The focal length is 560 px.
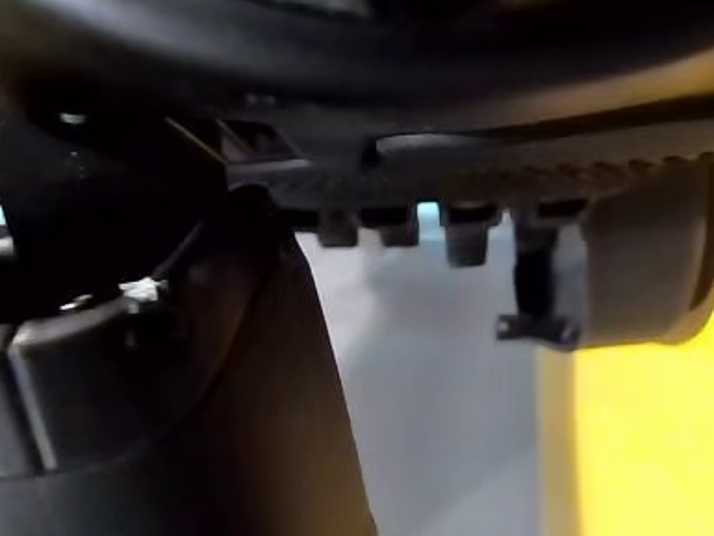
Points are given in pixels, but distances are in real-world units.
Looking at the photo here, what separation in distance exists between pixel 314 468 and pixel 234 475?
0.018 metres

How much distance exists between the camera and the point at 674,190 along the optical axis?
0.132m

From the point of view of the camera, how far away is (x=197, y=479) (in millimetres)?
57

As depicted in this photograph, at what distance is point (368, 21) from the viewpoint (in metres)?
0.057

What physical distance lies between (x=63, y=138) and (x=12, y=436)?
0.121ft

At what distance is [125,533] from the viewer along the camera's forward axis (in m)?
0.056

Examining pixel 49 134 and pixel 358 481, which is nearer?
pixel 49 134

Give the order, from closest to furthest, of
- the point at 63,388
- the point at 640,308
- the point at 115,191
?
the point at 63,388, the point at 115,191, the point at 640,308

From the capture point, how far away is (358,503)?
94 millimetres

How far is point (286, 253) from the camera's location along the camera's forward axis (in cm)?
7.8

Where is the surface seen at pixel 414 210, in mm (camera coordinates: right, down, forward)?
(11, -11, 103)

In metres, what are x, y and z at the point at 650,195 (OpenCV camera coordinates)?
(0.070, -0.017, 0.133)

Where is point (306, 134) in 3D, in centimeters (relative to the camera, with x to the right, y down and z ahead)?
(-0.6, -1.6, 6.6)

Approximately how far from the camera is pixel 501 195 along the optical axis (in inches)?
3.35

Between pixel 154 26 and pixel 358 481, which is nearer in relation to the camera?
pixel 154 26

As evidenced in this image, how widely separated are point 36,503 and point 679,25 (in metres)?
0.078

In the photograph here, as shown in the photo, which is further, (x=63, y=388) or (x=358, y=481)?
(x=358, y=481)

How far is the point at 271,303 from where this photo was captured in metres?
0.071

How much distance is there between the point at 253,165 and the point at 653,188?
0.100 m

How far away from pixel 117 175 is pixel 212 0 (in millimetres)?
27

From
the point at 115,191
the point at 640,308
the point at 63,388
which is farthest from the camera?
the point at 640,308

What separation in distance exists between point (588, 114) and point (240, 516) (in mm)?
59

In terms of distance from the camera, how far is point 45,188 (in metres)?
0.073
